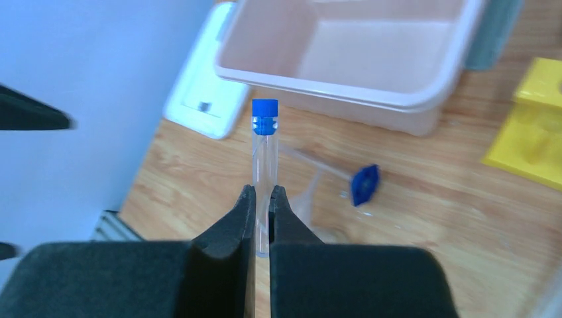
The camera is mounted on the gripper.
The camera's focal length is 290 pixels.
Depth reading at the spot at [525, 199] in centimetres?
28.6
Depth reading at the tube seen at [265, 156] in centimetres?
13.8
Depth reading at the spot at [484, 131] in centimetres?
32.3
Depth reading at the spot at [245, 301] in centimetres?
6.4
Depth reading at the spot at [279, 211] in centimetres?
10.6
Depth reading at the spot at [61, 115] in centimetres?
19.6
